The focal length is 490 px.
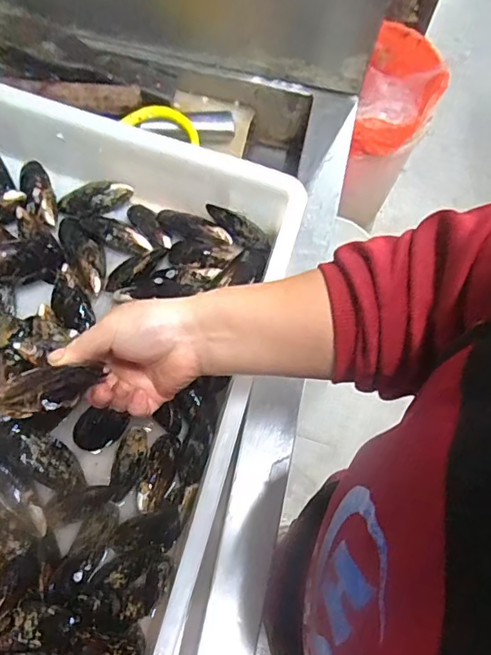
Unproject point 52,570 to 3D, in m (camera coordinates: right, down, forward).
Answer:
(-0.176, 0.220, 0.381)

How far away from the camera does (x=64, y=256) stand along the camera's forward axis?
53.3cm

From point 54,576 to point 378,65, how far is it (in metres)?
1.49

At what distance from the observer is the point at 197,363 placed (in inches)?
14.66

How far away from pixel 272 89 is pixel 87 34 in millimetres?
227

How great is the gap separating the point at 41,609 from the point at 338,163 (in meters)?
0.58

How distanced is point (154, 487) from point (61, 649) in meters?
0.17

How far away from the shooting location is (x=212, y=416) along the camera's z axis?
0.48 m

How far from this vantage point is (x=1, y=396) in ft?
1.14

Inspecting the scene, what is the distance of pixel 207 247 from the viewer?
0.56m

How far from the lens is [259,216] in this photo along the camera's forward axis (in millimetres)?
578

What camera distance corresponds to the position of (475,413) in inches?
8.15

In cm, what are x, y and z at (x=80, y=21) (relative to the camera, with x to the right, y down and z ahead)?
(-19.8, -32.3, 68.5)

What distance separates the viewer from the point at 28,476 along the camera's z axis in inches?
16.35

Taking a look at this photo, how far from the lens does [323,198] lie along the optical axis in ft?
2.03

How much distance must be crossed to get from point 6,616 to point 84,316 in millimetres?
298

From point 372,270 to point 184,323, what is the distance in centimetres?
13.2

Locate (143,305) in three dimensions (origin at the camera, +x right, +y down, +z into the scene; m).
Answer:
(-0.078, -0.006, 0.373)
